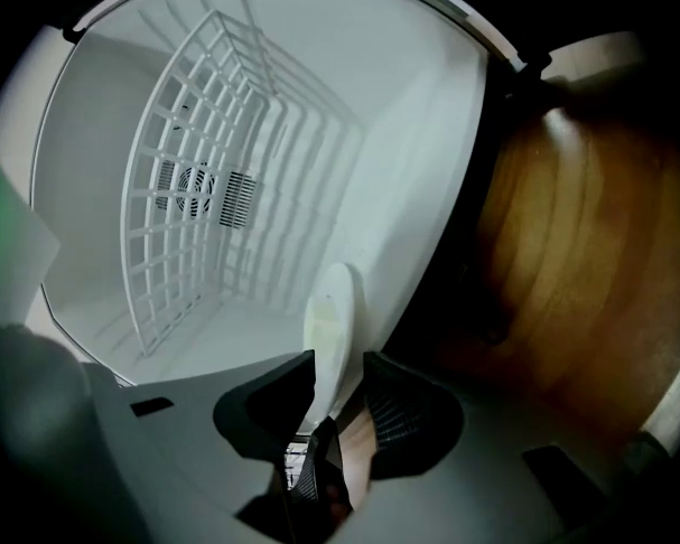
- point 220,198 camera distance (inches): 8
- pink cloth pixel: No pink cloth visible.
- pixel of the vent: 238,200
